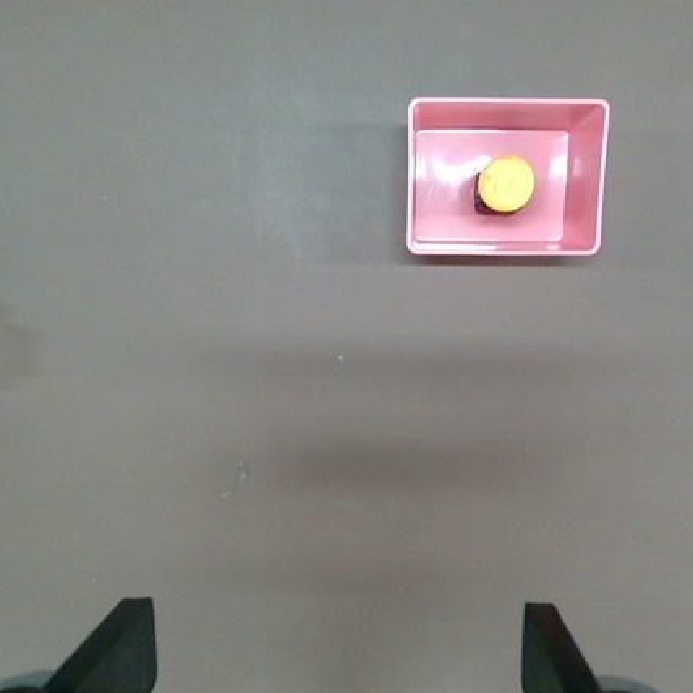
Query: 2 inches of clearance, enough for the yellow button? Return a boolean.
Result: True
